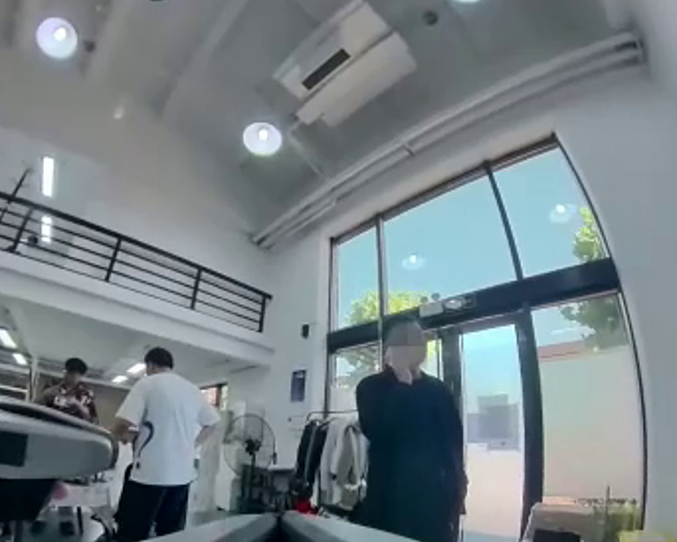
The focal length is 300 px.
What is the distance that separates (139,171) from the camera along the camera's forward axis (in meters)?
5.20

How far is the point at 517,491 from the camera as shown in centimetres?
251.7

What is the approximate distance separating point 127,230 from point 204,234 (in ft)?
5.05

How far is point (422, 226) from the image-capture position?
4963 mm

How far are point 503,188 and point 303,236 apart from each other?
3.76 m

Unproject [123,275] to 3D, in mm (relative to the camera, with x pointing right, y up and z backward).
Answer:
(-3438, 113, -4183)

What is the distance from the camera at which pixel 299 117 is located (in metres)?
4.96

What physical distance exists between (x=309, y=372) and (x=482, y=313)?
279.0 cm

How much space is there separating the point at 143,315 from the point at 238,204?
10.915 ft

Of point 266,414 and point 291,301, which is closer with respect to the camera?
point 266,414

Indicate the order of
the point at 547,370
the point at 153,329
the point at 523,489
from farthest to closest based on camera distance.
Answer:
the point at 153,329 > the point at 547,370 > the point at 523,489

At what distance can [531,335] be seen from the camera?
3.25m

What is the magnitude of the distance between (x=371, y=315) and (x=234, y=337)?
2.55 metres

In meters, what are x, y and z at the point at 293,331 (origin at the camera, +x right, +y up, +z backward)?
(-0.812, -1.101, -5.468)

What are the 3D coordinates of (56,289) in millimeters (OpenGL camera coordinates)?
(-4230, 23, -3412)

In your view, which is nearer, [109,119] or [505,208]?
[505,208]

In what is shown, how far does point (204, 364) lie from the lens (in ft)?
18.96

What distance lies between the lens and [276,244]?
22.495 feet

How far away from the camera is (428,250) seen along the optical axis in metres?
4.71

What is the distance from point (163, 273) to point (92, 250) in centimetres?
131.0

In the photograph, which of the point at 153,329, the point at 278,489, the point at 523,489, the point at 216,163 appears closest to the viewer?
the point at 523,489

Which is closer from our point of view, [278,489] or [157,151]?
[278,489]

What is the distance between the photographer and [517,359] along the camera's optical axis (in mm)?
3268
